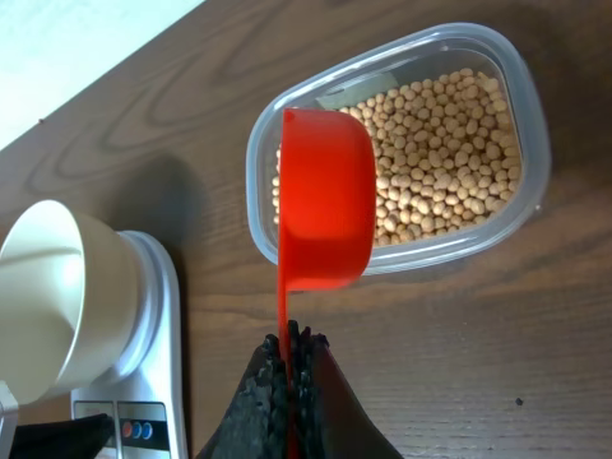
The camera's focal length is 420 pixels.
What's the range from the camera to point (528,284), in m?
0.236
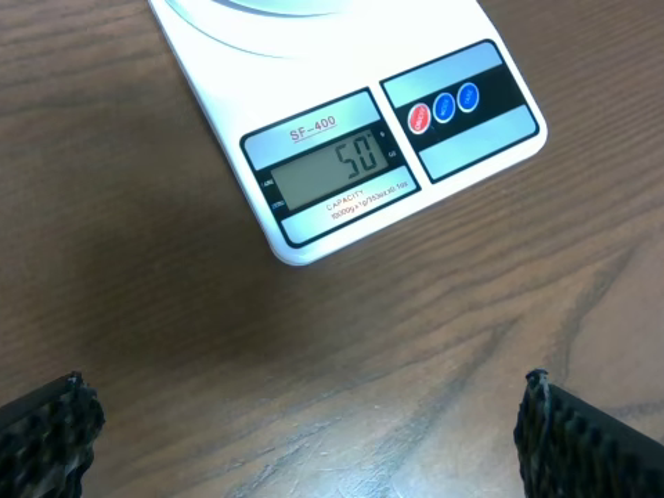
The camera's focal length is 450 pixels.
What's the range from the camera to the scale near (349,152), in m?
0.205
